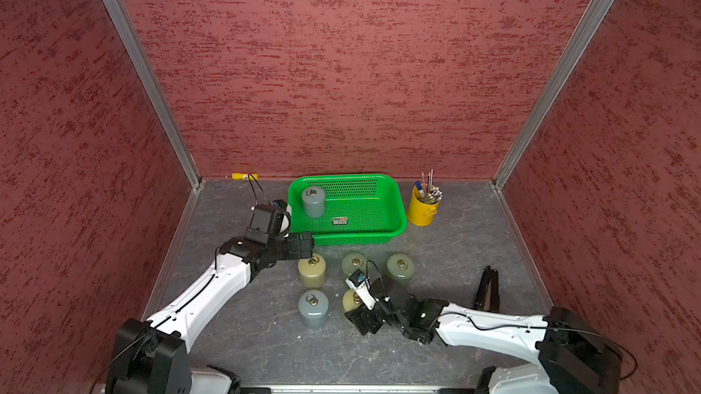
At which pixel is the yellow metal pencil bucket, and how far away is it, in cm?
(421, 213), 104.8 cm
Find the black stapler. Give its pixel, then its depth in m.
(488, 299), 0.915 m
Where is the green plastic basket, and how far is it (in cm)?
(361, 209), 114.4 cm
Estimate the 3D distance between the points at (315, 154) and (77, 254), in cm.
75.5
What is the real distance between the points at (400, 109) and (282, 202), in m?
0.527
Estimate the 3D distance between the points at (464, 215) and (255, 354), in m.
0.816
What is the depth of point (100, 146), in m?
0.764
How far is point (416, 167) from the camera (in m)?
1.234
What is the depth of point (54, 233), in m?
0.642
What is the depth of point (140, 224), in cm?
91.5
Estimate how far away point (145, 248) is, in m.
0.952
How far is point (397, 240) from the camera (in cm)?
105.8
